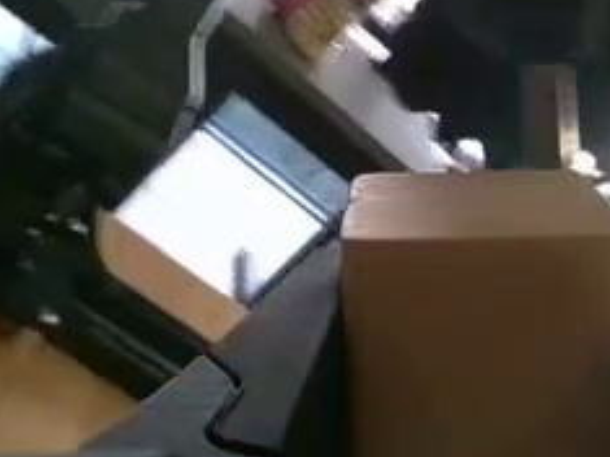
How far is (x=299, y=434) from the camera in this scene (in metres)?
0.072

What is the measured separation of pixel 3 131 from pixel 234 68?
422mm

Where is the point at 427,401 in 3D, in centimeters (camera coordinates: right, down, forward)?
(1.3, 1.8, 8.8)

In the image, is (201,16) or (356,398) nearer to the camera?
(356,398)

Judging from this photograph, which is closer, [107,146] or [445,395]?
[445,395]

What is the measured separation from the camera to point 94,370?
533 mm

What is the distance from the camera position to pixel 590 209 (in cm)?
9.1

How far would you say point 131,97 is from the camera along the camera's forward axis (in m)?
0.455

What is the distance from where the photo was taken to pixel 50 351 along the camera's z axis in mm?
518

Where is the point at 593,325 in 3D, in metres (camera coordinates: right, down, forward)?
(0.029, 0.010, 0.084)

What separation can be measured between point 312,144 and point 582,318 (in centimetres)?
83.2

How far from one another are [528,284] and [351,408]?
0.022 metres

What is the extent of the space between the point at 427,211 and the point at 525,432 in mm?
26

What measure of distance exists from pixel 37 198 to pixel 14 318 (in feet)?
0.222

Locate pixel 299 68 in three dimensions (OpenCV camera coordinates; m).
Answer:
(-0.004, -0.171, 0.895)

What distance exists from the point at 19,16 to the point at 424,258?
0.774 meters

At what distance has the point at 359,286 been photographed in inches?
3.39

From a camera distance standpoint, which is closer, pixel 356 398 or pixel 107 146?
pixel 356 398

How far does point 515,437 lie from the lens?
0.088 m

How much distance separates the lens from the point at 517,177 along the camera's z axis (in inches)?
4.23

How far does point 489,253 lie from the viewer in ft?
0.276
